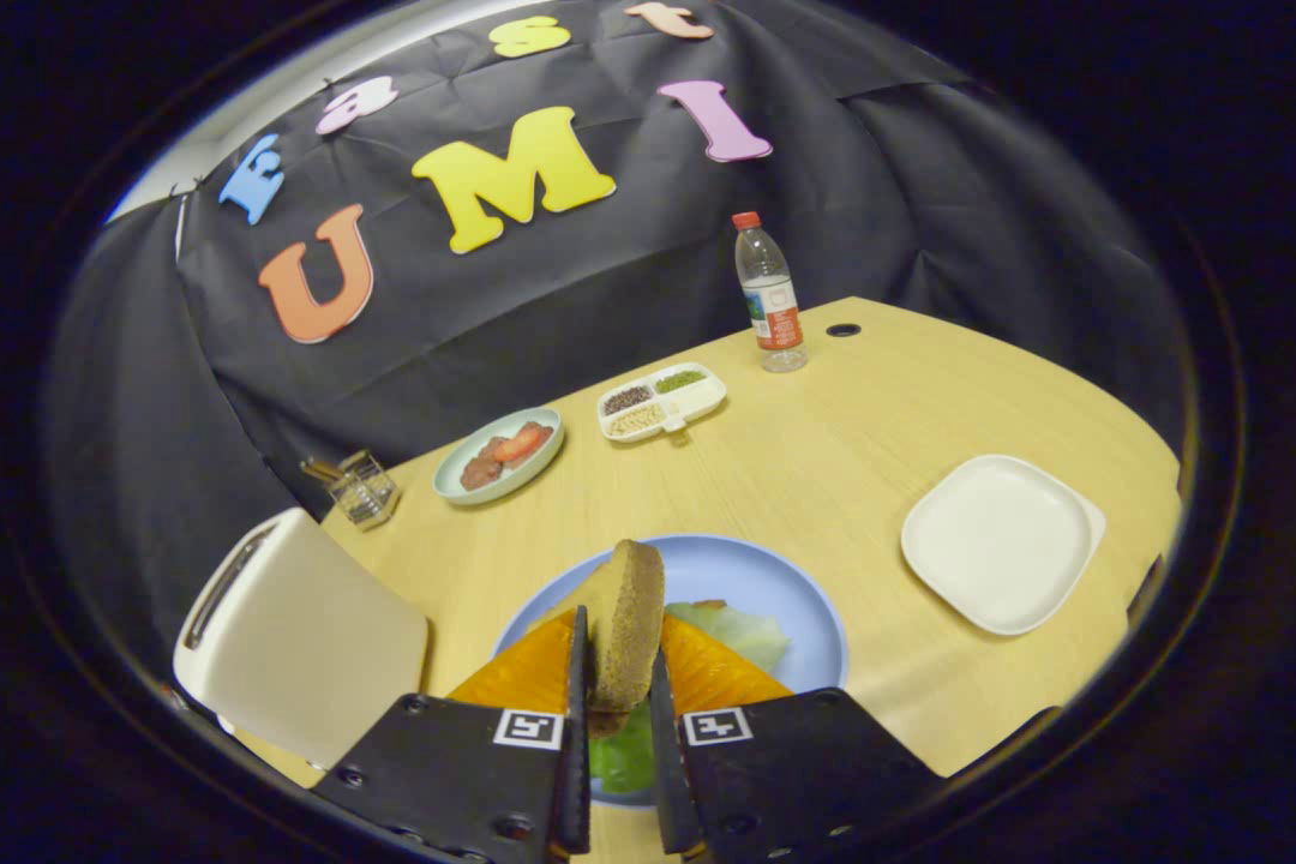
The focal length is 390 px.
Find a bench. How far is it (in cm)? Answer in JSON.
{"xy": [829, 456], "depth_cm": 29.8}
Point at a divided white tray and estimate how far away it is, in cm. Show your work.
Location: (663, 401)
Edge pixels: (600, 427), (721, 380)
Apparent span = sqrt((721 - 600)^2 + (427 - 380)^2) = 130 px
Actual span ≈ 17.1 cm
Distance = focal length * actual span / apparent span = 390 * 17.1 / 130 = 51.3 cm
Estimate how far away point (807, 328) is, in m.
0.581
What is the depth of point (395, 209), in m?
0.560
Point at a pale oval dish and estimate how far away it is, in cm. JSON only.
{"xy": [498, 456], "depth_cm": 50.8}
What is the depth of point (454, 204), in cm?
58.7
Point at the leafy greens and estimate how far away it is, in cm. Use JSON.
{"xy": [731, 630], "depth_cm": 17.6}
